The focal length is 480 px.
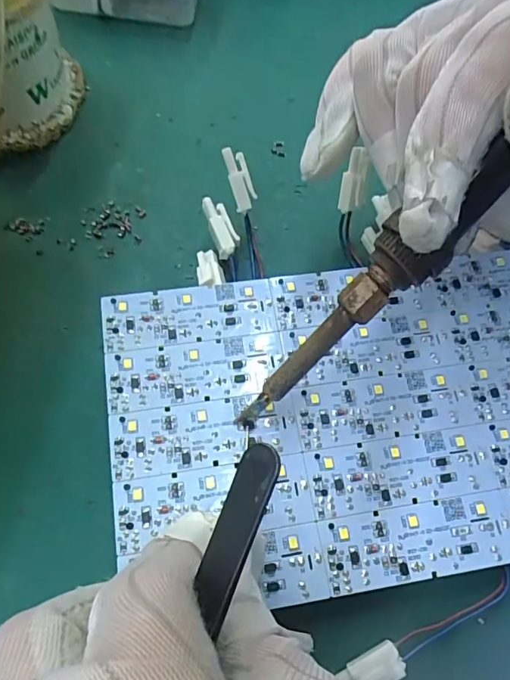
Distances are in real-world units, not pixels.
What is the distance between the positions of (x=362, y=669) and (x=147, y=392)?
4.51 inches

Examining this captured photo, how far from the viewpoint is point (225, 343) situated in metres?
0.184

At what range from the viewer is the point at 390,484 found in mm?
156

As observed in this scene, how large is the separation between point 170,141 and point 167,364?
0.475ft

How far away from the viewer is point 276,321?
0.188 meters

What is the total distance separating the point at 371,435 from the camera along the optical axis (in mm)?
165

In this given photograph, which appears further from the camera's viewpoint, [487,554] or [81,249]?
[81,249]

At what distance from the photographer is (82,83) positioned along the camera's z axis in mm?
296

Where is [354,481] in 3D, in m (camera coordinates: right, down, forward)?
(0.034, 0.049, 0.157)

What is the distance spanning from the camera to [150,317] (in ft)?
0.619

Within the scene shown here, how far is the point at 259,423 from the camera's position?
168 mm

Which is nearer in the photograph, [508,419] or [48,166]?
[508,419]

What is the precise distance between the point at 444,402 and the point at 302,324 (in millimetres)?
60

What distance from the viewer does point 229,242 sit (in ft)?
0.720

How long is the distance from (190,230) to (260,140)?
7.1 cm

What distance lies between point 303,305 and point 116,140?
0.150m

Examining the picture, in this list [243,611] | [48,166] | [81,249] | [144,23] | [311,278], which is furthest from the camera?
[144,23]

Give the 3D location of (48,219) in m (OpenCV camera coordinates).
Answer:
(-0.094, -0.053, 0.242)

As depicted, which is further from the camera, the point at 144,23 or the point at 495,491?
the point at 144,23

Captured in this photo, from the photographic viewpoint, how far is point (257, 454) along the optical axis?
10.4 cm

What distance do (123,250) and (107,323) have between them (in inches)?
2.22

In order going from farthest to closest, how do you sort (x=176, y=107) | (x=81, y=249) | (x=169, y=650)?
1. (x=176, y=107)
2. (x=81, y=249)
3. (x=169, y=650)

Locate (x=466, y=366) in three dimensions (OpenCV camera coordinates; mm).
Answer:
(80, 11, 178)
